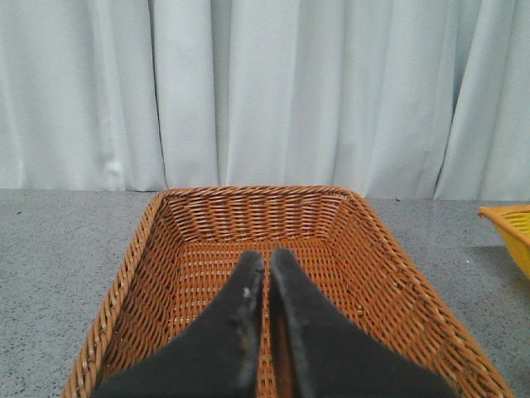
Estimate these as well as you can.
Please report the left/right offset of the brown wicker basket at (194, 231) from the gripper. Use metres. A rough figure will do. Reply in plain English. Roughly 0.08 m to the left for the brown wicker basket at (194, 231).
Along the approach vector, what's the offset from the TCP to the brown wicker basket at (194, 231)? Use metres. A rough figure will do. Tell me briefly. 0.33 m ahead.
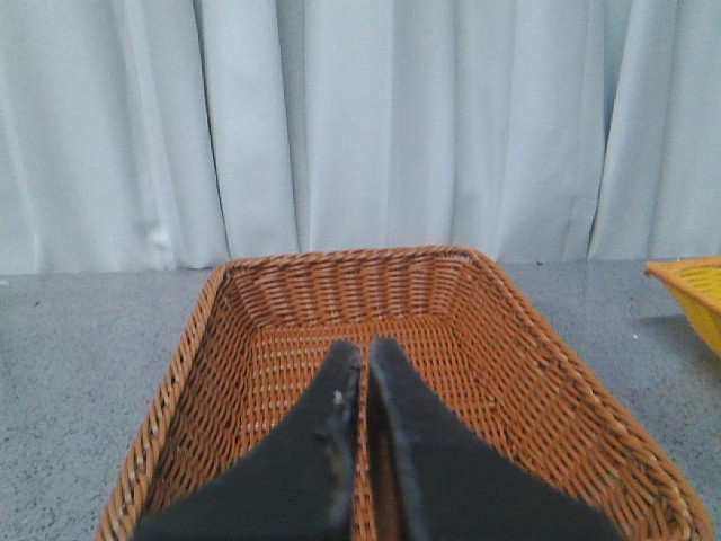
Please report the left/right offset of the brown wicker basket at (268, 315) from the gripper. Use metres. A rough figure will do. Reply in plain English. Roughly 0.08 m to the left for the brown wicker basket at (268, 315).
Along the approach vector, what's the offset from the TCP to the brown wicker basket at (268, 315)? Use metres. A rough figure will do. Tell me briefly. 0.34 m ahead.
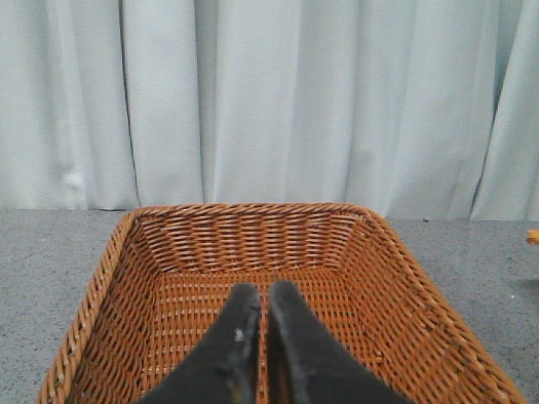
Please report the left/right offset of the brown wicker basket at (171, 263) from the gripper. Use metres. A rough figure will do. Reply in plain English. Roughly 0.08 m to the left for the brown wicker basket at (171, 263).
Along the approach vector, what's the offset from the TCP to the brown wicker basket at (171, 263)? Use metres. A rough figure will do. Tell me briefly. 0.33 m ahead.
